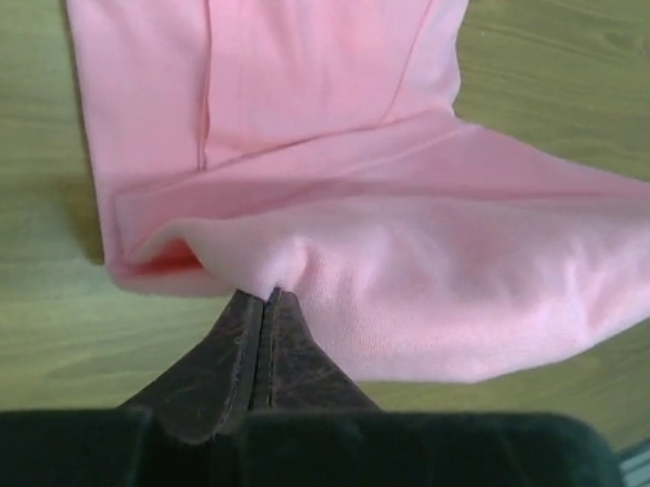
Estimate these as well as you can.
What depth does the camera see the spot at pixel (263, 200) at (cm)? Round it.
29 centimetres
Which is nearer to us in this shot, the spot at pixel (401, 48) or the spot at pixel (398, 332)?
The spot at pixel (398, 332)
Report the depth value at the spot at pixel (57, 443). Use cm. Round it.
3 centimetres
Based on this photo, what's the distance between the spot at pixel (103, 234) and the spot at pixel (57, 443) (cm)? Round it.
25 centimetres
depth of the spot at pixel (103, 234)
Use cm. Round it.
26 centimetres
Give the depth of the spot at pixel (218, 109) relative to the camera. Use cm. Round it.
28 centimetres
